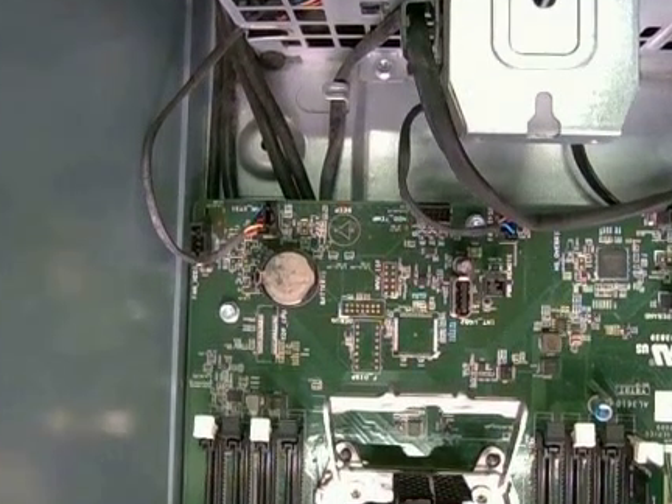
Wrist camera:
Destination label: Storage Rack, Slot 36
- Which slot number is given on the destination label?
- The destination label gives slot 36.
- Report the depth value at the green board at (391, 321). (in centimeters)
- 23.6 cm
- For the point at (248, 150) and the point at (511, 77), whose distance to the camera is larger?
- the point at (248, 150)
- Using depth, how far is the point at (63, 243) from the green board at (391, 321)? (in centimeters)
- 12.1 cm
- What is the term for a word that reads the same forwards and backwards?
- Such a word is called a palindrome.
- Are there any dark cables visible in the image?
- Yes, there are.
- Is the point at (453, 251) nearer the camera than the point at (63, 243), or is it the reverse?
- the point at (63, 243)
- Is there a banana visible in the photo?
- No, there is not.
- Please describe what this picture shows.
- The picture shows the inside of a computer chassis from above, with a green circuit board, dark cables, a round coin cell battery and metal parts.
